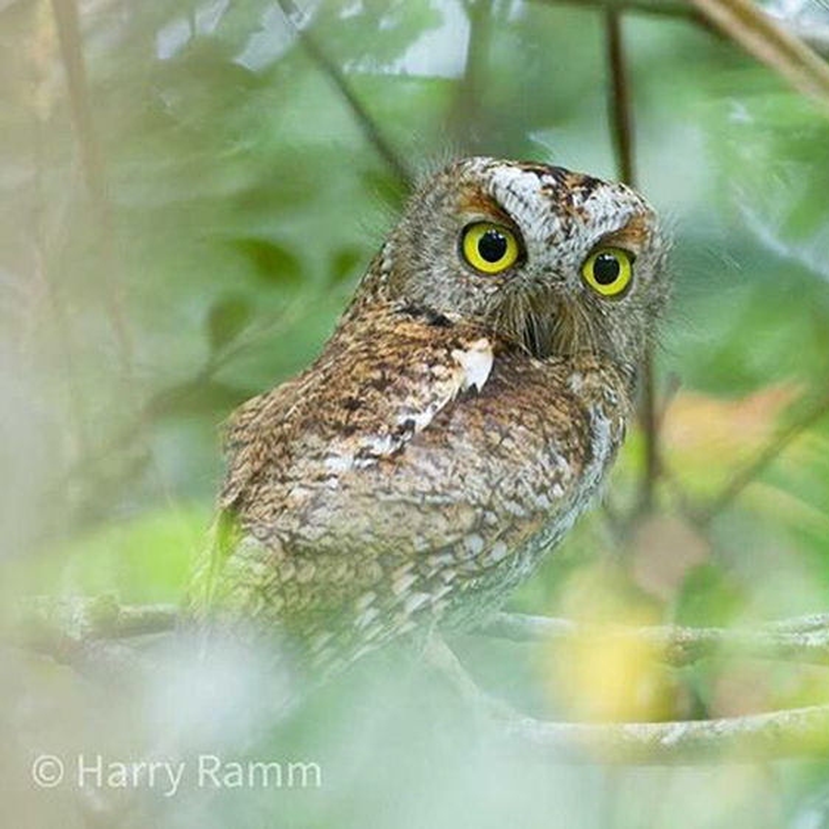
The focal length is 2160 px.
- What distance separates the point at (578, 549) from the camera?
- About 57.5 cm.
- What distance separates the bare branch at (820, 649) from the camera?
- About 56.7 cm.
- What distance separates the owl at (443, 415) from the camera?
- About 58.3 cm.
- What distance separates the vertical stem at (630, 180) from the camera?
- About 59.0 cm.
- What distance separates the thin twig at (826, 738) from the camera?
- About 56.4 cm.
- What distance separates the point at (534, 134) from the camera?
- About 59.1 cm.
